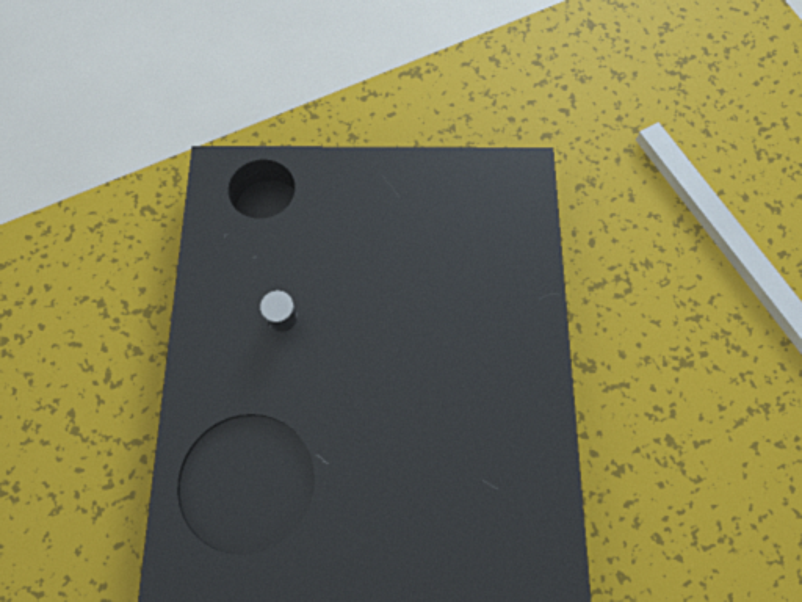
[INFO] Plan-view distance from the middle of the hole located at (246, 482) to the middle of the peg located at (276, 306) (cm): 7
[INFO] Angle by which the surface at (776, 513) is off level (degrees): 0
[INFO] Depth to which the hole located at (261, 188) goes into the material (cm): 2
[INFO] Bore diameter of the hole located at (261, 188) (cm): 3
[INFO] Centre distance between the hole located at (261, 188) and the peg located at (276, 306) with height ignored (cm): 6
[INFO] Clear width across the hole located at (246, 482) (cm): 5
